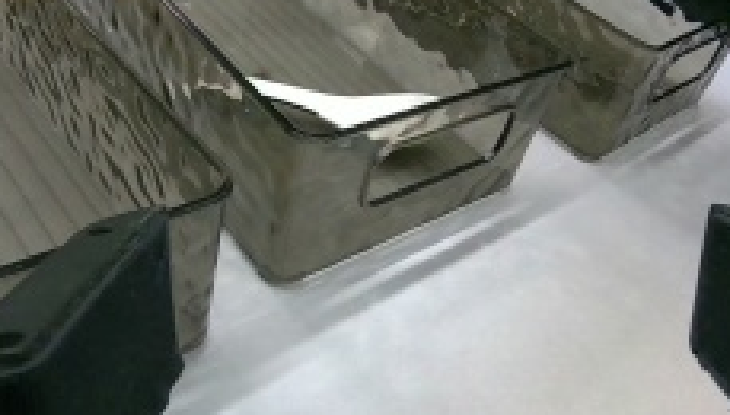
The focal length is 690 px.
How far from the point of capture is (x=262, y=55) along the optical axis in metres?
0.398

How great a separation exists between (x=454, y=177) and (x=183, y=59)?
4.90 inches

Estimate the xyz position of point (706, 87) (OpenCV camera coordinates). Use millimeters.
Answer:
(233, -82, 464)

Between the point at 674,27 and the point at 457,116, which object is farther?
the point at 674,27

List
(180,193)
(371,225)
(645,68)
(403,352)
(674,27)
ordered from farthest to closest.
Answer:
1. (674,27)
2. (645,68)
3. (371,225)
4. (403,352)
5. (180,193)

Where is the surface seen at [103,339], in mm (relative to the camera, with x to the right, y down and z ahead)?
(-28, 14, 75)

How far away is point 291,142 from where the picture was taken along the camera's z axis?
229mm

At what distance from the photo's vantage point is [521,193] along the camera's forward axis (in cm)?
35.8

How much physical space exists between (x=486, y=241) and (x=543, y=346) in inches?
2.39

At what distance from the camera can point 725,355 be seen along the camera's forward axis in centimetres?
9.1

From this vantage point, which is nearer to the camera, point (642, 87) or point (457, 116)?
point (457, 116)

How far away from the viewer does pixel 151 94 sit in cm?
22.6

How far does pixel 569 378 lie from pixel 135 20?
0.235 metres

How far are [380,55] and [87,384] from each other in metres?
0.356

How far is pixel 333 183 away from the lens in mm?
249

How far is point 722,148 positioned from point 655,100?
3.16 inches

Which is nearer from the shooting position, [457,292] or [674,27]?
[457,292]

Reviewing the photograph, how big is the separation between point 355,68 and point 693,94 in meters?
0.228

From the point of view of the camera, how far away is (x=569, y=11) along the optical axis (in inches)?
14.32

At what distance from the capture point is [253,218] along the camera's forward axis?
27.1cm

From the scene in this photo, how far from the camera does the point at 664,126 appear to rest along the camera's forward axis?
441mm

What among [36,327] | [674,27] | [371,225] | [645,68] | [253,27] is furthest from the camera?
[674,27]

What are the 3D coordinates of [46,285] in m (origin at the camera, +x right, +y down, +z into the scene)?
(-0.034, 0.008, 0.074)
